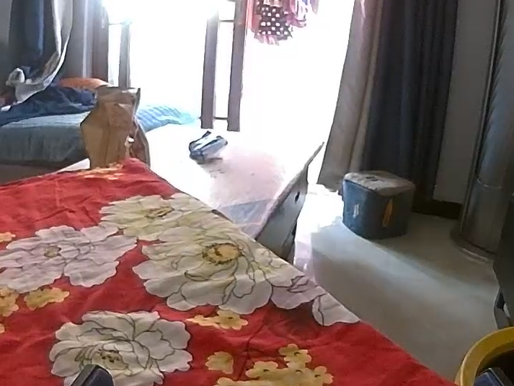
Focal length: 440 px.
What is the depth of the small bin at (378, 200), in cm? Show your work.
Real span ≈ 31.2 cm
Opposite edges: (344, 205), (411, 205)
Apparent span = 411 - 344 = 67 px
Depth = focal length * real span / apparent span = 440 * 31.2 / 67 = 204.9 cm
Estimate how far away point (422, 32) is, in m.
1.855
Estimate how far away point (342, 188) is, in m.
2.250
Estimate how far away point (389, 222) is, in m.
1.962
